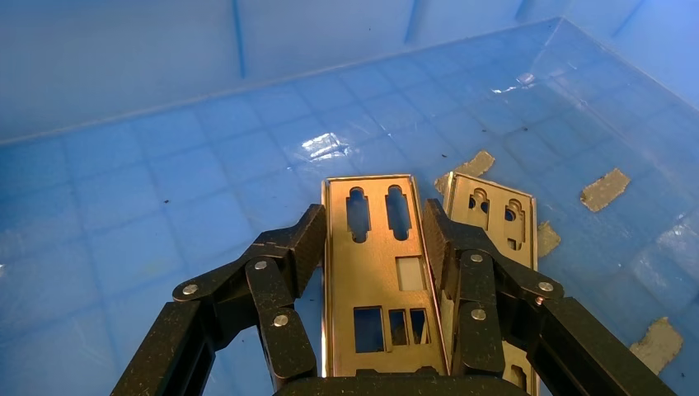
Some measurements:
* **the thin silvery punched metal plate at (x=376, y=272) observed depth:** 16.1 cm
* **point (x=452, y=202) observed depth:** 18.7 cm
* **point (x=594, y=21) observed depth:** 31.4 cm
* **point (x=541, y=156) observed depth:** 22.8 cm
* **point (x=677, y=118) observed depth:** 27.0 cm
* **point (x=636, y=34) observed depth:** 29.3 cm
